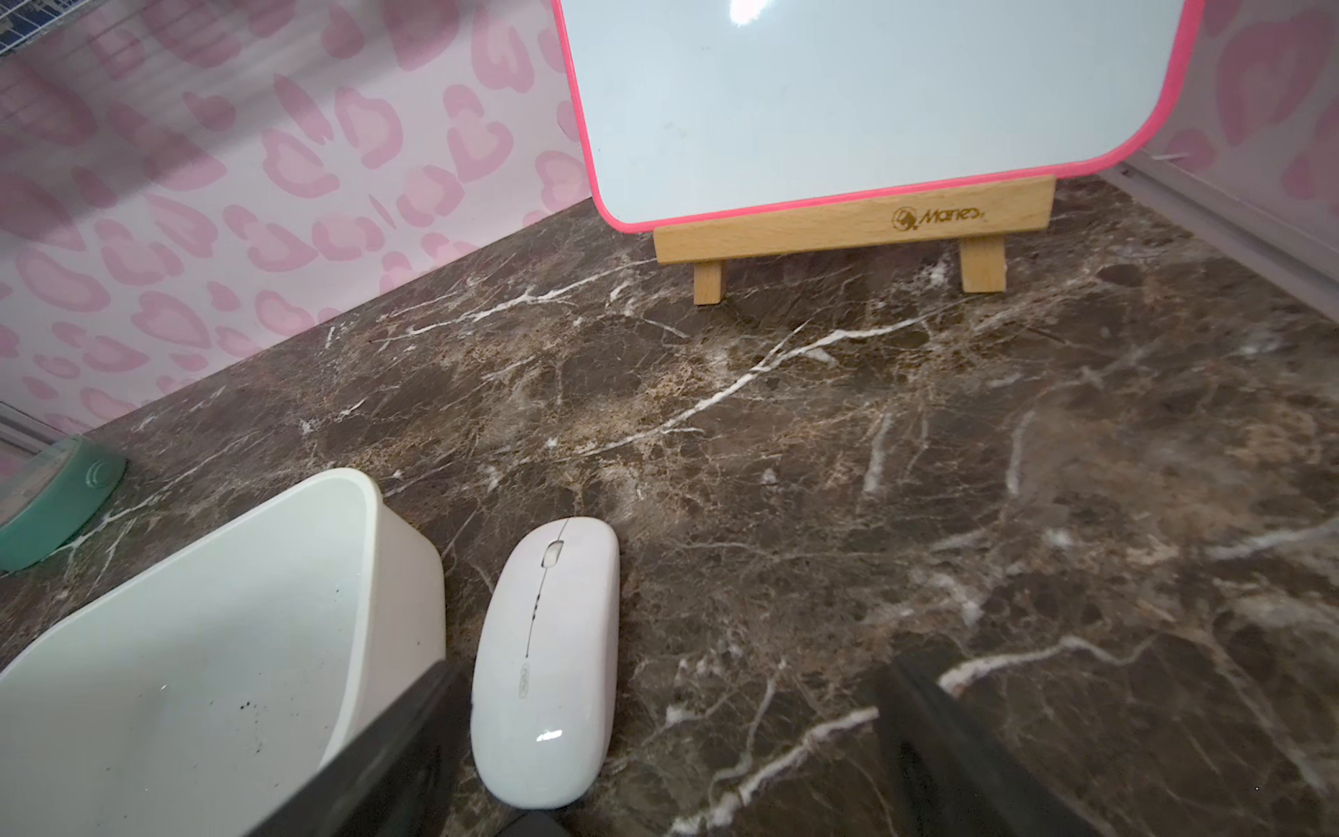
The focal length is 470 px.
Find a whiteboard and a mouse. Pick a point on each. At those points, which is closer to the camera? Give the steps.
Whiteboard: pixel (746, 106), depth ≈ 24.7 cm
Mouse: pixel (541, 716), depth ≈ 17.4 cm
Depths: 17.4 < 24.7
Closer to the camera: mouse
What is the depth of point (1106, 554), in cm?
16.8
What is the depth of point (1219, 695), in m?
0.139
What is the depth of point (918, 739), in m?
0.079
